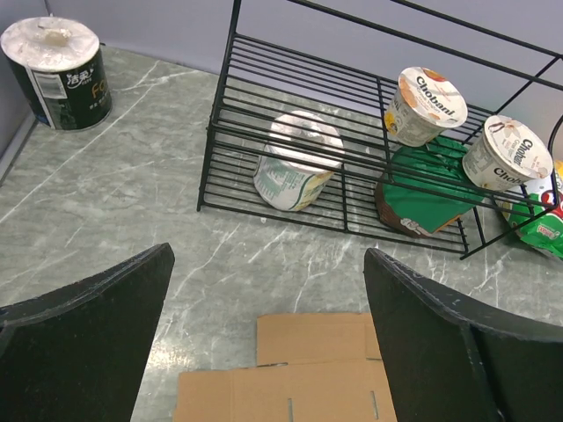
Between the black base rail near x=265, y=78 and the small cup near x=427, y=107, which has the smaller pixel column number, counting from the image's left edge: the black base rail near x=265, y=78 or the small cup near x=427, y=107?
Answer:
The black base rail
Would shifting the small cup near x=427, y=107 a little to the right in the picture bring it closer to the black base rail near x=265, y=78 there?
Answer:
No
